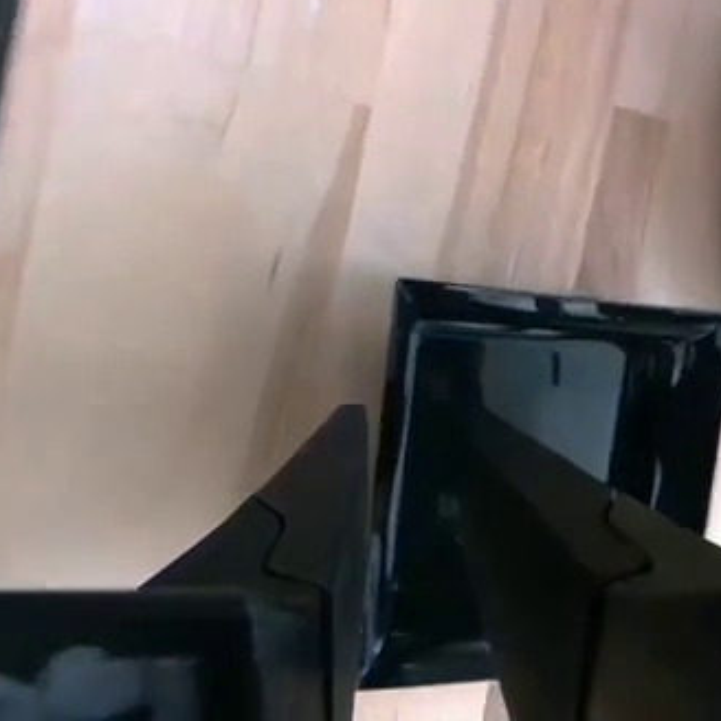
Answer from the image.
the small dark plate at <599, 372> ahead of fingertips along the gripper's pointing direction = 0.6 centimeters.
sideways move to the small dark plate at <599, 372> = Right by 2.7 centimeters.
